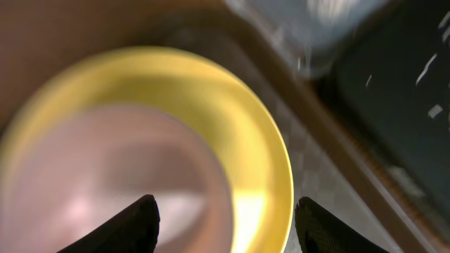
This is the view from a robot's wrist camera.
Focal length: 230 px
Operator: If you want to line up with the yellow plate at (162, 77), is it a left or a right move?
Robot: Left
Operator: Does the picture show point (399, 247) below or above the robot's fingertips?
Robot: Below
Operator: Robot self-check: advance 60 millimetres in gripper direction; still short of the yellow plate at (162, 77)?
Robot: Yes
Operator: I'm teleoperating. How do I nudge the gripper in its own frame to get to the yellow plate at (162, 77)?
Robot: Left by 48 millimetres / up by 30 millimetres / forward by 101 millimetres
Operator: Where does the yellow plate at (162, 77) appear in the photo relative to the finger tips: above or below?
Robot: Above
